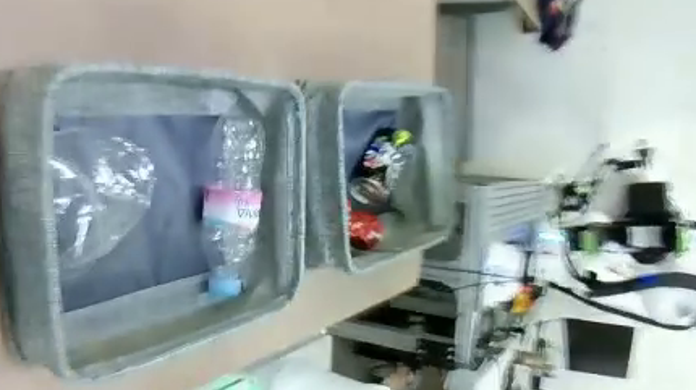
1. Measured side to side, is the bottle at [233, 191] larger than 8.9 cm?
no
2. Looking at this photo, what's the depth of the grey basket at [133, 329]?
around 0.509 m
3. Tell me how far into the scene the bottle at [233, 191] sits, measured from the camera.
around 0.557 m
